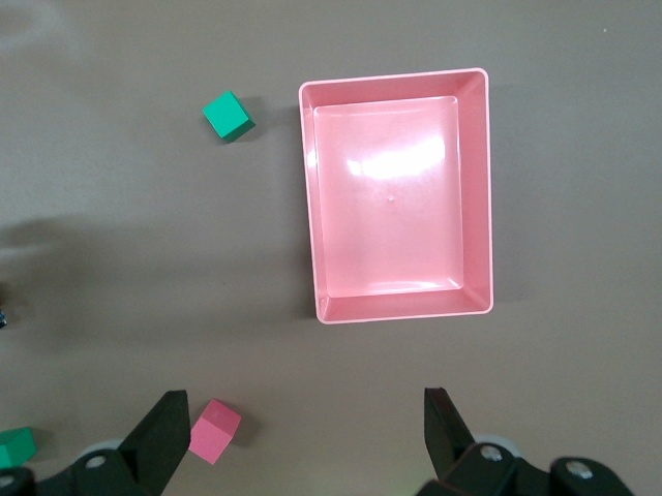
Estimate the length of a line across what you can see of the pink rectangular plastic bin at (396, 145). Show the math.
Physical size ≈ 32.6 cm
Edge pixels: (392, 75), (409, 317)
Size in pixels = √((409 - 392)² + (317 - 75)²) = 243 px
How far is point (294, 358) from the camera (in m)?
0.663
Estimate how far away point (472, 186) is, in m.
0.577
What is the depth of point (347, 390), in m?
0.668
